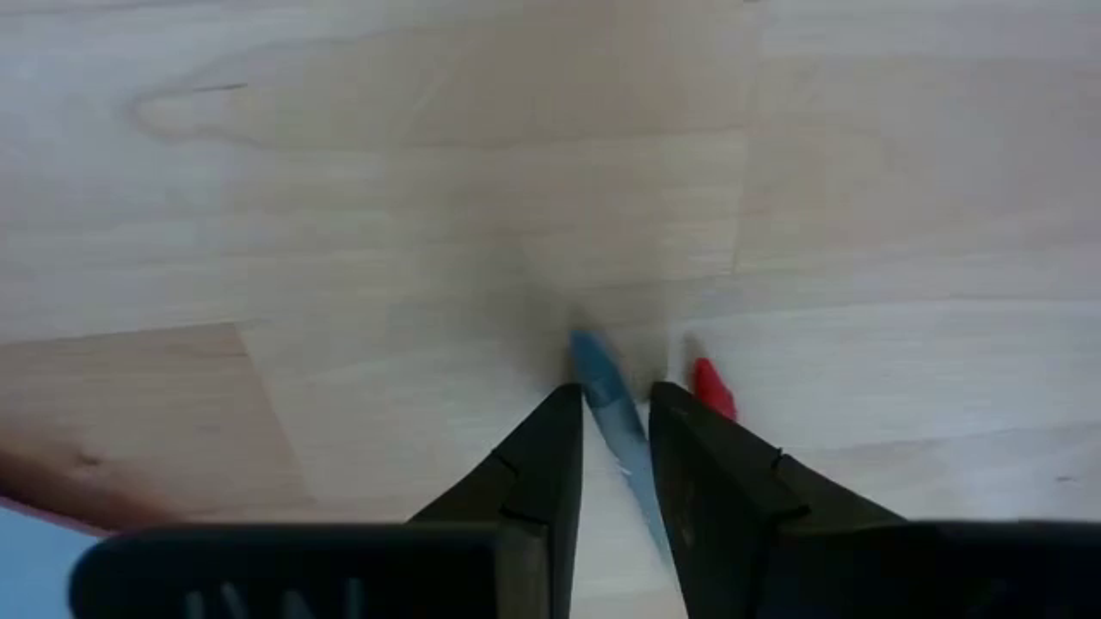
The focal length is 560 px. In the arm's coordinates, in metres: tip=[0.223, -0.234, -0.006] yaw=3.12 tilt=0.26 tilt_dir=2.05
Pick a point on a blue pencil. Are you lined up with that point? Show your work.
Blue pencil: pixel (597, 365)
Where the gripper would land: (605, 407)
Offset right in the image ≈ -0.001 m
Offset up in the image ≈ 0.010 m
Image right, in the arm's axes = (cos(yaw), sin(yaw)) = (cos(3.12), sin(3.12)) = (-1.000, 0.022)
Image up, in the arm's axes = (-sin(yaw), cos(yaw)) = (-0.022, -1.000)
Move = offset right × image right + offset up × image up = -0.001 × (-1.000, 0.022) + 0.010 × (-0.022, -1.000) = (0.001, -0.010) m
Goal = tip + move = (0.223, -0.234) + (0.001, -0.010) = (0.224, -0.244) m
Length of the move = √(0.001² + (-0.010)²) = 0.010 m
Lined up (within 0.02 m)? 0.010 < 0.02, so yes
